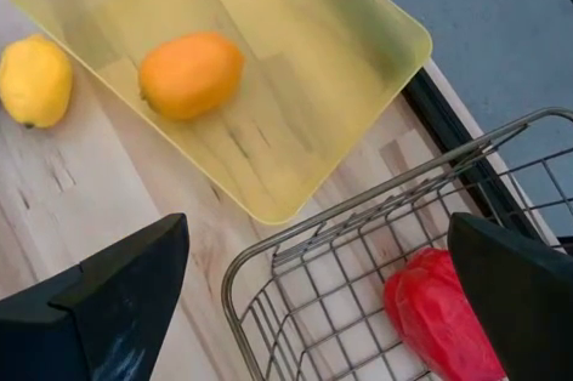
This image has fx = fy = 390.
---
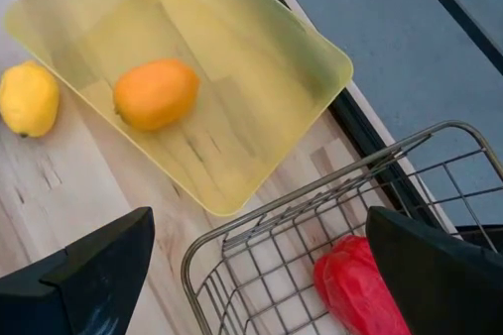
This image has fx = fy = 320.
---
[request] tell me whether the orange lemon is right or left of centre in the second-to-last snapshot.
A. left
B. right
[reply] A
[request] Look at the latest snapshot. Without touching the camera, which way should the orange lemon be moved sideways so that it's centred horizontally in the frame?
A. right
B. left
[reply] A
